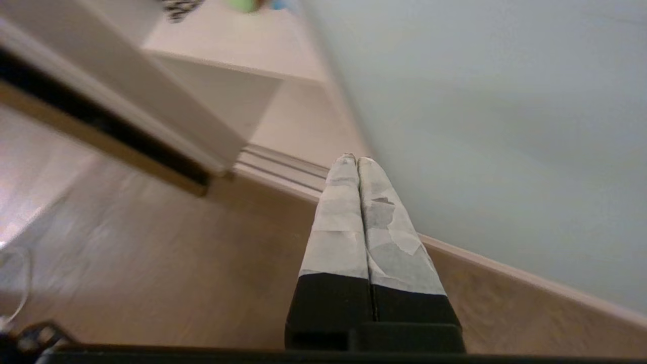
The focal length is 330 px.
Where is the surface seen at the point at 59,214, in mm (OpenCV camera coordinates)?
(-1170, 142, 1416)

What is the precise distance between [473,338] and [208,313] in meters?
0.786

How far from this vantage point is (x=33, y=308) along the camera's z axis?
1.262 metres

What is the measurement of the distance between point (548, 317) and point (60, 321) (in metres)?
1.610

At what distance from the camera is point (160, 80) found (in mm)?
793

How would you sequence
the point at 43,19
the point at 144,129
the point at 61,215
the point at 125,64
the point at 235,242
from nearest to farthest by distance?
the point at 43,19 < the point at 125,64 < the point at 144,129 < the point at 235,242 < the point at 61,215

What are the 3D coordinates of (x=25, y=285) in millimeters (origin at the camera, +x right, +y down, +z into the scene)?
(-1233, 424, 1322)

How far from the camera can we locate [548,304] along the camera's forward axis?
0.797 meters

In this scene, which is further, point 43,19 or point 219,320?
point 219,320

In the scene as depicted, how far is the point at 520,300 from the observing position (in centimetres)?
81.5

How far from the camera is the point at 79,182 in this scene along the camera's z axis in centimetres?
144.9

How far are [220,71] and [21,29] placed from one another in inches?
16.77

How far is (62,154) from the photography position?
155.6 centimetres

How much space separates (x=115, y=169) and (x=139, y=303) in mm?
607

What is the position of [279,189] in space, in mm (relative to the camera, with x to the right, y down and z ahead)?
(-155, 23, 1119)

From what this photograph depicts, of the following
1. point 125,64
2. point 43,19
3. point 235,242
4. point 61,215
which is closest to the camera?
point 43,19

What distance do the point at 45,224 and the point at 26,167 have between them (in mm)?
415

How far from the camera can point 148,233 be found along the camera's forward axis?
4.023 ft

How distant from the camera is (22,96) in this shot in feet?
2.165

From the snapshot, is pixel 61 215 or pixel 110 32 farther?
pixel 61 215

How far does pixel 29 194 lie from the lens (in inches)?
60.05

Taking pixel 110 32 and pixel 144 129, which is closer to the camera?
pixel 110 32

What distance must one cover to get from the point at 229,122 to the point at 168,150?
23.4 cm
